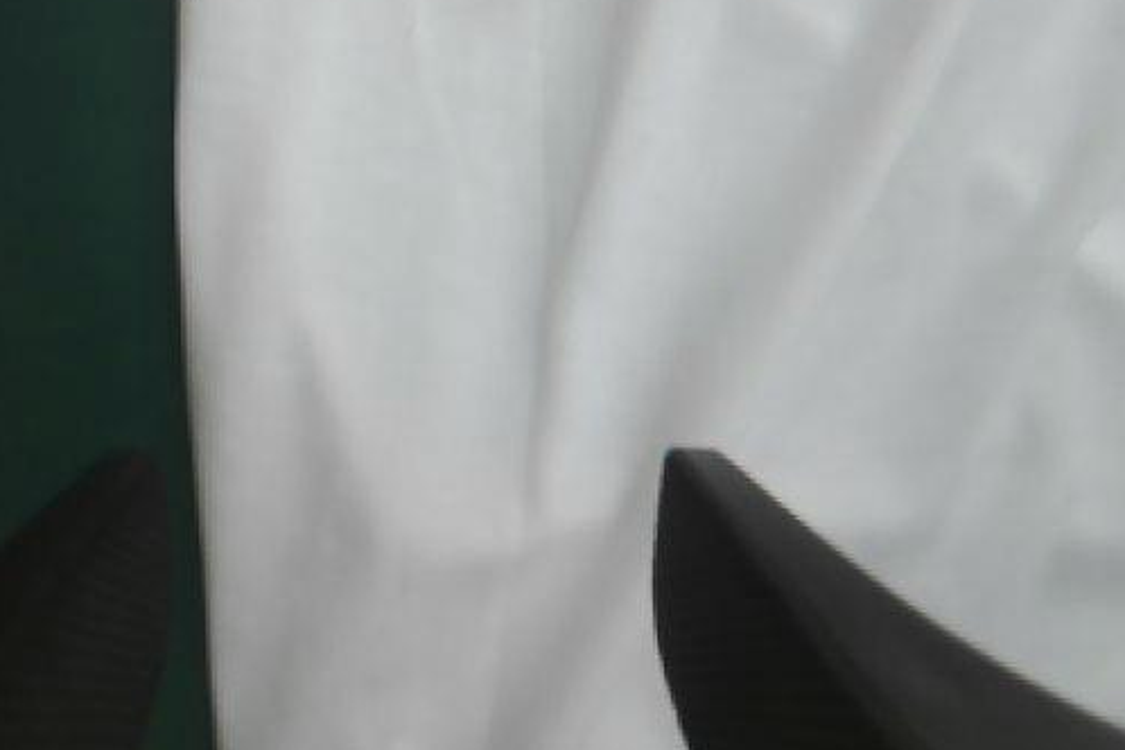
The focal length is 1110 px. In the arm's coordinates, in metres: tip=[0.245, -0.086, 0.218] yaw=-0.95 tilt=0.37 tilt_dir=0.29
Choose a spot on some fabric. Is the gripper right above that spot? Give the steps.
Fabric: at (649, 100)
Where the gripper would land: (345, 375)
Error right in the image ~ 0.075 m
Error up in the image ~ 0.060 m
Image right, in the arm's axes = (cos(yaw), sin(yaw)) = (cos(-0.95), sin(-0.95)) = (0.582, -0.813)
Image up, in the arm's axes = (-sin(yaw), cos(yaw)) = (0.813, 0.582)
Move = error right * image right + error up * image up = 0.075 * (0.582, -0.813) + 0.060 * (0.813, 0.582) = (0.092, -0.026) m
Target = tip + move = (0.245, -0.086) + (0.092, -0.026) = (0.337, -0.112) m
Length of the move = sqrt(0.092**2 + (-0.026)**2) = 0.096 m
Lined up (within 0.02 m)? 0.096 >= 0.02, so no
